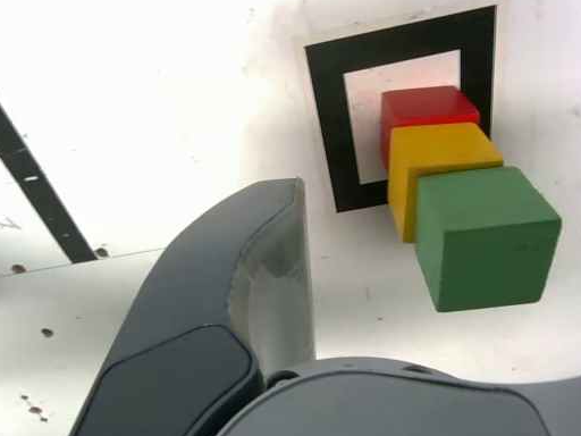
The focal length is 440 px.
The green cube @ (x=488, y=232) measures 6 centimetres across.
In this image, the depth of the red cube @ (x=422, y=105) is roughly 22 centimetres.
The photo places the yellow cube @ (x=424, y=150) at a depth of 19 centimetres.
